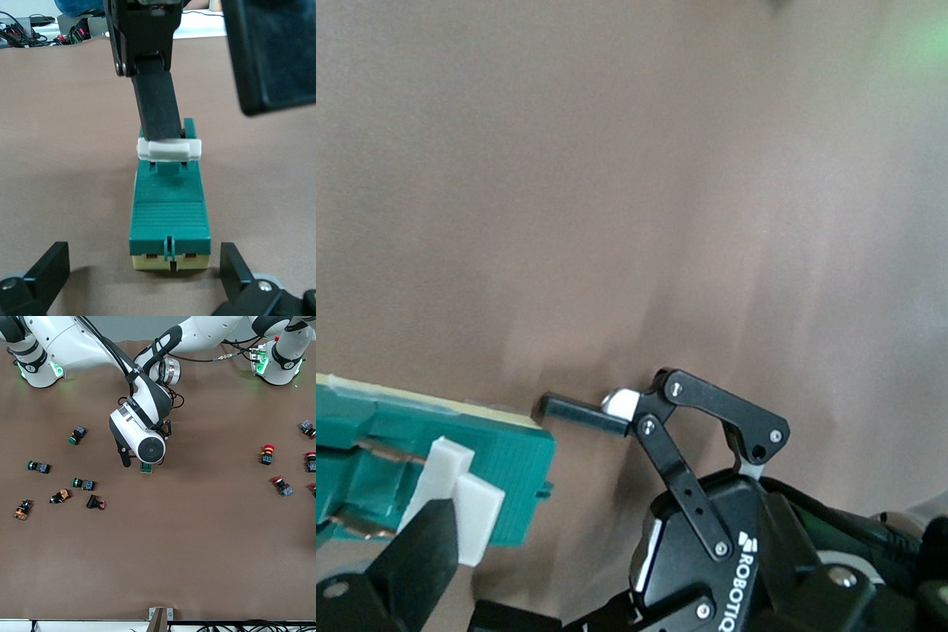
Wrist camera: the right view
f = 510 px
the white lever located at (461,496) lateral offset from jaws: left: 4.2 cm
